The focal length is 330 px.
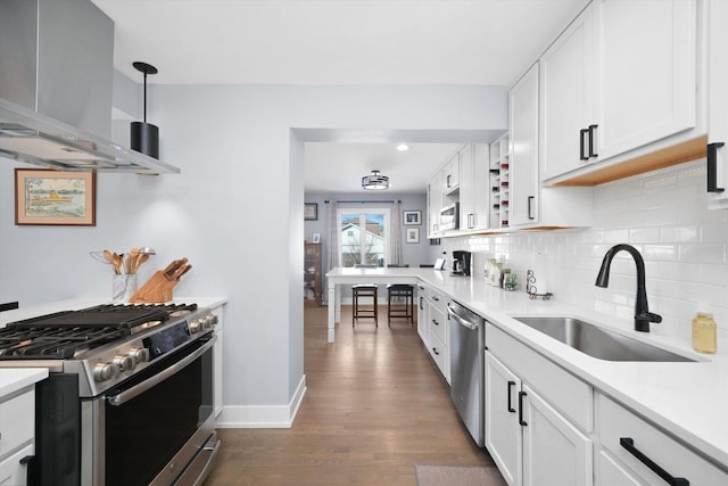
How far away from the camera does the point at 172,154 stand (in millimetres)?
2365

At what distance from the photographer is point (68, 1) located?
1.46 meters

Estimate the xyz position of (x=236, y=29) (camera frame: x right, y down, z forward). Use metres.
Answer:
(-0.70, -1.16, 1.79)

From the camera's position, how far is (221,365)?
225cm

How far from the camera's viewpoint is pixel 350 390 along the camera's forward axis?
9.53 ft

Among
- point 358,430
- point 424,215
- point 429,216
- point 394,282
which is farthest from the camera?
point 424,215

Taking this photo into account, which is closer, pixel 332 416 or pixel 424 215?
pixel 332 416

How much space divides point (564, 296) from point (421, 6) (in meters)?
1.92

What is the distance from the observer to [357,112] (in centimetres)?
241

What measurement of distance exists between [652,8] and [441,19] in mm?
885

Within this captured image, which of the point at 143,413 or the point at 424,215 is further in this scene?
the point at 424,215

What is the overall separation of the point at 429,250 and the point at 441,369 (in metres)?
4.49

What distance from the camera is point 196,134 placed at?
2377 mm

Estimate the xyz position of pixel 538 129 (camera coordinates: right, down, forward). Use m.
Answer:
(1.05, -0.68, 1.98)

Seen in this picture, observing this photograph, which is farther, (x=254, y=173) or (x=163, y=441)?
(x=254, y=173)

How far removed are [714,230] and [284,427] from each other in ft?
8.43

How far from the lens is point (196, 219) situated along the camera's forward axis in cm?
237

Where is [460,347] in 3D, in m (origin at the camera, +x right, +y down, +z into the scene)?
(0.68, 0.74, 2.32)

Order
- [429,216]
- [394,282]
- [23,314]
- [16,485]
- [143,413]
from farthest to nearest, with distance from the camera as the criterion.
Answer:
[429,216], [394,282], [23,314], [143,413], [16,485]

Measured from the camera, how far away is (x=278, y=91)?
7.88 feet

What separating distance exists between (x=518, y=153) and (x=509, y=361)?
138 cm

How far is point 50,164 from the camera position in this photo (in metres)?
1.67

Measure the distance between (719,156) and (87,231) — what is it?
3355 mm
